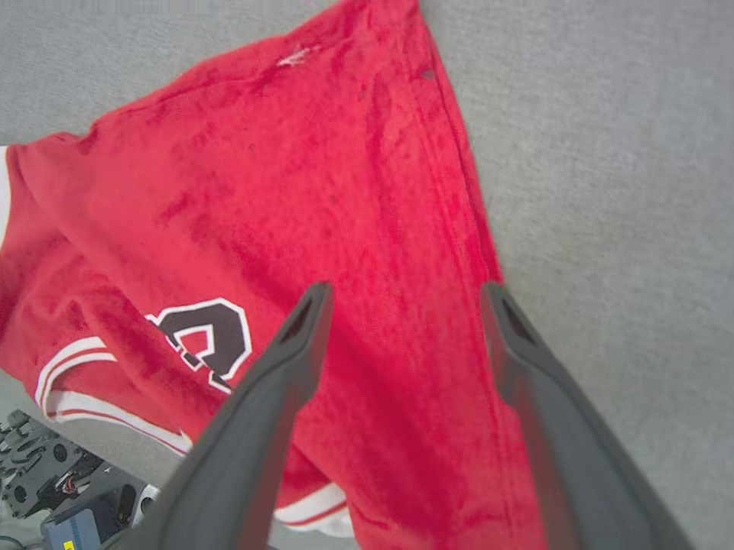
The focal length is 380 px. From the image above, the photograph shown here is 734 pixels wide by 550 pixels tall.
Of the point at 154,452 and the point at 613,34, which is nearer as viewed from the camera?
the point at 613,34

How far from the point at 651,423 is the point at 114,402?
32.2 centimetres

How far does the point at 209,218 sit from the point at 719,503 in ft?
1.049

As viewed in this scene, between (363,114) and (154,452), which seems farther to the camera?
(154,452)

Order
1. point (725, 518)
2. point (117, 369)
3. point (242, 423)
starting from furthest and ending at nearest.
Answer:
point (117, 369) → point (725, 518) → point (242, 423)

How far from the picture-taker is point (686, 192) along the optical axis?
0.176 metres

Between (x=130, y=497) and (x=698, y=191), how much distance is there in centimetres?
70.7

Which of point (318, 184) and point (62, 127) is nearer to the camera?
point (318, 184)

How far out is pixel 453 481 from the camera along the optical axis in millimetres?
196

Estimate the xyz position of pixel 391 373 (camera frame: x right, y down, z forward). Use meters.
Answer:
(0.013, 0.054, 0.203)

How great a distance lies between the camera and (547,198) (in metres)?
0.191

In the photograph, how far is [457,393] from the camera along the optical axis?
0.197m

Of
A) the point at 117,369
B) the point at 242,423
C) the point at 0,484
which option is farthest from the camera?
the point at 0,484

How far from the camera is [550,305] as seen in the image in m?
0.189

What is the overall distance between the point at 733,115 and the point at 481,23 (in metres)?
0.143

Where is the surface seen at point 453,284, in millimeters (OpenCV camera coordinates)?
(46, 5, 198)

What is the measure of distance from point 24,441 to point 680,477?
73.7cm

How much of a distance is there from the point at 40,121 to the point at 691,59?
41.2cm

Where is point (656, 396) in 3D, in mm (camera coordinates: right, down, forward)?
(149, 63, 179)

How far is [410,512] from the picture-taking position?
0.614ft

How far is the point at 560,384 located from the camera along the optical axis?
7.1 cm

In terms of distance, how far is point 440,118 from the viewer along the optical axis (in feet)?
0.664

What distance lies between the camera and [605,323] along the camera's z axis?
18.4 cm
